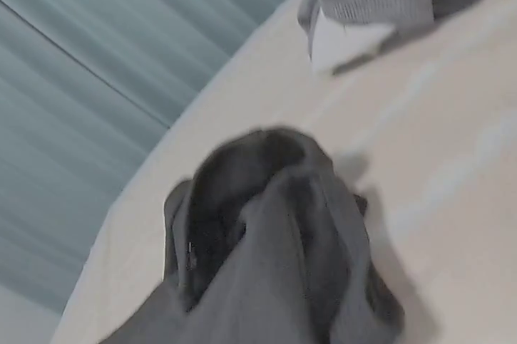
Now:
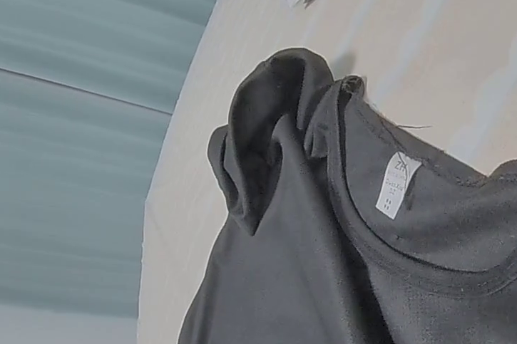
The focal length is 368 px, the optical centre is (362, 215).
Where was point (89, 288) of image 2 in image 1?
[27, 268]
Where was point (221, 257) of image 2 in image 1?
[142, 320]
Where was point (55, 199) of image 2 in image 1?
[26, 168]
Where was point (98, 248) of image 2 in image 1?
[51, 232]
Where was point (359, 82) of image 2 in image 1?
[365, 203]
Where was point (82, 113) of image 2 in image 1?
[83, 95]
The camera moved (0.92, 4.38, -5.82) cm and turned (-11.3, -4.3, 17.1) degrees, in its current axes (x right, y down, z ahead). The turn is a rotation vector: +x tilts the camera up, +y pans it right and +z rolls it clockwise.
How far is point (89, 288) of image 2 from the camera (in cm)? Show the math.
Match in image 1: (27, 268)
Lens distortion: too large to triangulate
Depth by eye ≈ 199.9 cm
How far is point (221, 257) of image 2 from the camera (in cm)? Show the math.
Match in image 1: (142, 320)
Lens distortion: too large to triangulate
Depth by eye ≈ 38.0 cm
